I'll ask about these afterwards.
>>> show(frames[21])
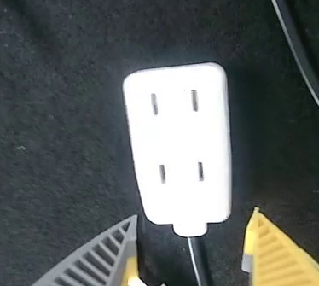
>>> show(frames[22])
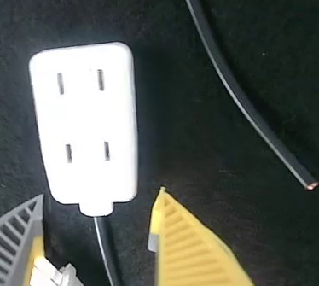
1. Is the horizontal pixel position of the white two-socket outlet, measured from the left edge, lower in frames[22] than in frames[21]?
yes
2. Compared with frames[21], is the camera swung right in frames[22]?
yes
